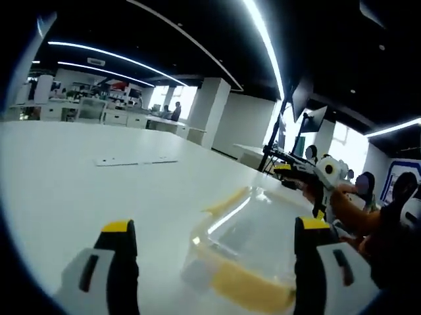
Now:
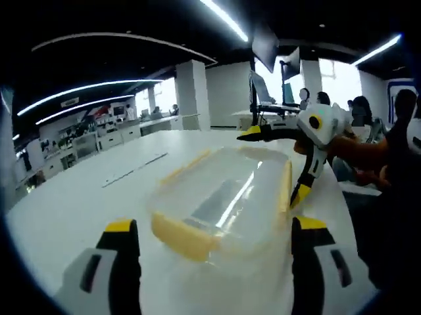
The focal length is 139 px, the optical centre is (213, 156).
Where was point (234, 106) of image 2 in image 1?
[242, 139]
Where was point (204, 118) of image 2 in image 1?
[208, 138]
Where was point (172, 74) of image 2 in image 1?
[197, 83]
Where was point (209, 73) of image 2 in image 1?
[231, 98]
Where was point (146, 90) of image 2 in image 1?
[167, 87]
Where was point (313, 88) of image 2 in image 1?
[321, 148]
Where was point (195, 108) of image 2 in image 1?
[205, 125]
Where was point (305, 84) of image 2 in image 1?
[314, 142]
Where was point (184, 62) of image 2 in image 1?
[213, 77]
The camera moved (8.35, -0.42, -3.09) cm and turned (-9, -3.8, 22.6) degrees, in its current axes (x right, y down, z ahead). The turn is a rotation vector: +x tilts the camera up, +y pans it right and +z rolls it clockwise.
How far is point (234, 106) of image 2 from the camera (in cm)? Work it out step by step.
Match in image 1: (242, 139)
Lens distortion: small
Corrected for the turn = (242, 139) rotated by (9, 3.8, -22.6) degrees = (239, 104)
Disparity in x = 239 - 234 = 5 px, too small to triangulate
Depth by eye ≈ 483.1 cm
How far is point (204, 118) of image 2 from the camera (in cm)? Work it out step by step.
Match in image 1: (208, 138)
Lens distortion: small
Corrected for the turn = (208, 138) rotated by (9, 3.8, -22.6) degrees = (206, 117)
Disparity in x = 206 - 204 = 2 px, too small to triangulate
Depth by eye ≈ 456.7 cm
